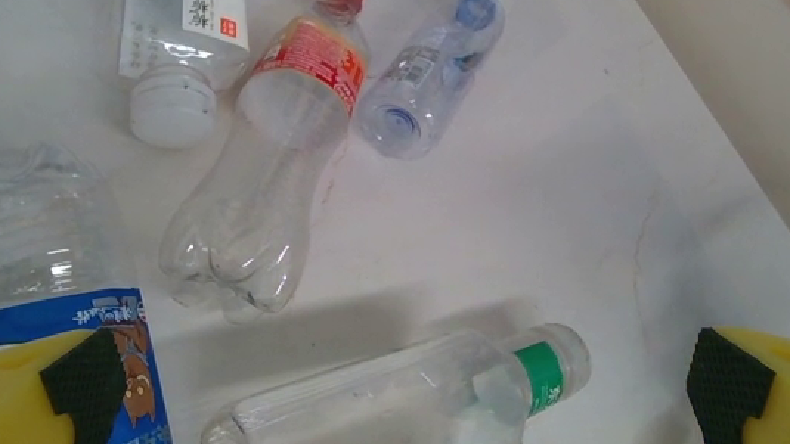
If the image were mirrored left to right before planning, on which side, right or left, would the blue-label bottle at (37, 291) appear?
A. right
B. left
A
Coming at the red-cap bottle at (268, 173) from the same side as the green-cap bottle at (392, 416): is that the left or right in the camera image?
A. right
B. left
A
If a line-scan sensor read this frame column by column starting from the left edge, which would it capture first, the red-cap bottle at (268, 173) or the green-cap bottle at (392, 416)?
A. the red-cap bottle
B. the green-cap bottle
A
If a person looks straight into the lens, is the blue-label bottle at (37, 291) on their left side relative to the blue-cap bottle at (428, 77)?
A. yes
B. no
B
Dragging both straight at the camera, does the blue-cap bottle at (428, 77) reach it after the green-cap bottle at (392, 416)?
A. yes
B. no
A
